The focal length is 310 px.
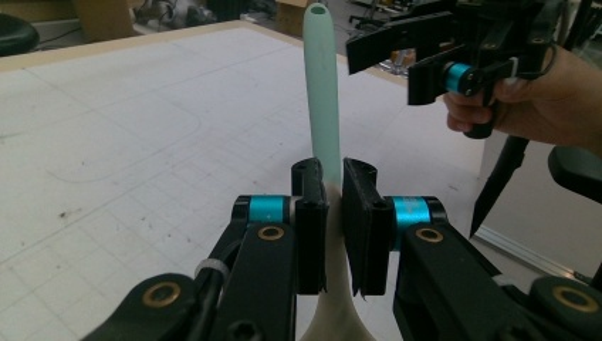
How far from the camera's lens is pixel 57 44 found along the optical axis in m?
1.830

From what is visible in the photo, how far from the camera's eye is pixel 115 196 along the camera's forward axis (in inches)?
9.28

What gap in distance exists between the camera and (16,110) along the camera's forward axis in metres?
0.296

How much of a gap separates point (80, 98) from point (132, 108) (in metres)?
0.056

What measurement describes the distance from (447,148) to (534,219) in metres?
1.271

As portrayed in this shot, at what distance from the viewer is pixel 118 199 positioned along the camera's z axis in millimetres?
234

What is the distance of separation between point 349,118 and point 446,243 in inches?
13.79

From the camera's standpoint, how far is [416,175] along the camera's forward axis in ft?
1.083

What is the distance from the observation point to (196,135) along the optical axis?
1.035 feet

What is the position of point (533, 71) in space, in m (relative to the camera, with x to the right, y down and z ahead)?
(0.140, -0.060, 0.184)

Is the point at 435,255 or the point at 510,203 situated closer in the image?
the point at 435,255

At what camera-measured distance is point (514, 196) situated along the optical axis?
1.437 metres

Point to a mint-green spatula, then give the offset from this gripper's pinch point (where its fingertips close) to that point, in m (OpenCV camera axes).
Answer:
(323, 93), offset (-0.001, -0.037, 0.004)

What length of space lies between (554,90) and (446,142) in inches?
7.60

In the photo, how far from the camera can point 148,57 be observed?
44.2 centimetres

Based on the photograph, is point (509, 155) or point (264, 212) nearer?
point (264, 212)

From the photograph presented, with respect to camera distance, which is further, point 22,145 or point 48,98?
point 48,98

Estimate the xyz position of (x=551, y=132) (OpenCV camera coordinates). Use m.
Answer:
(0.205, -0.031, 0.250)
